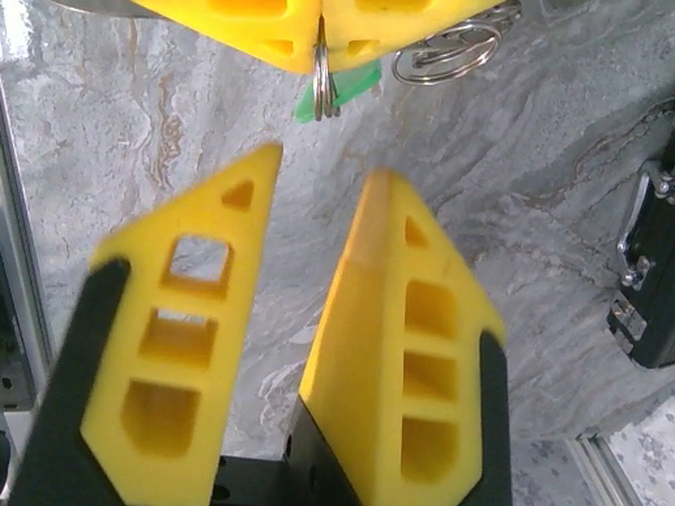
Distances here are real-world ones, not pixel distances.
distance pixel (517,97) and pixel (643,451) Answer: 64.9cm
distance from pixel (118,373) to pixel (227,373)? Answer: 1.6cm
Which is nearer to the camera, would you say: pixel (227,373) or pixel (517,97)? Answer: pixel (227,373)
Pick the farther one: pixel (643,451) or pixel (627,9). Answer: pixel (643,451)
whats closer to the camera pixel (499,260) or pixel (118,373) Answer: pixel (118,373)
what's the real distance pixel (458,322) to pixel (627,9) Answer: 28.7cm
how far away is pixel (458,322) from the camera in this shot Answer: 9.3cm
